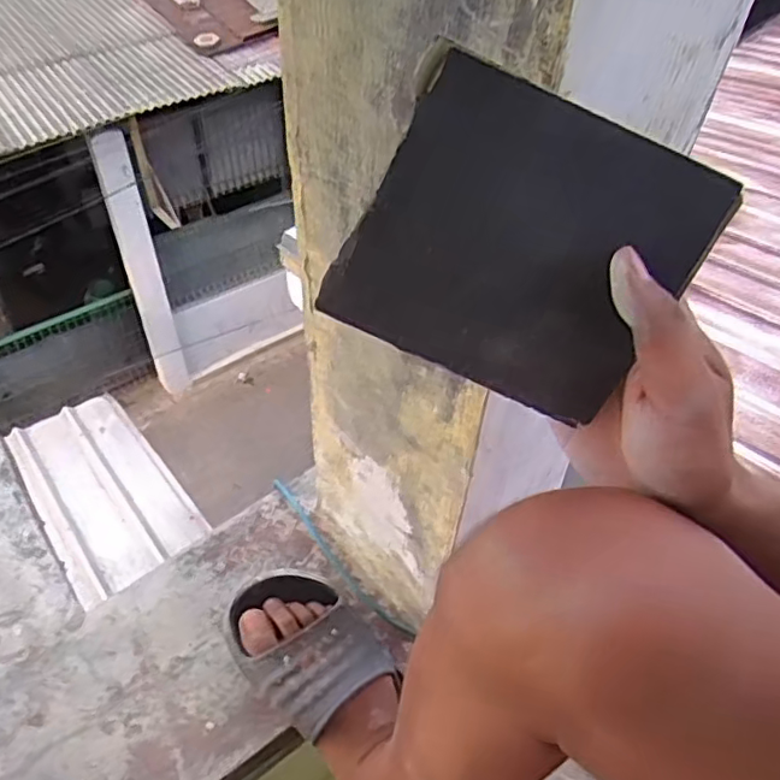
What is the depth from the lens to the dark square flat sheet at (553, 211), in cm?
26.4
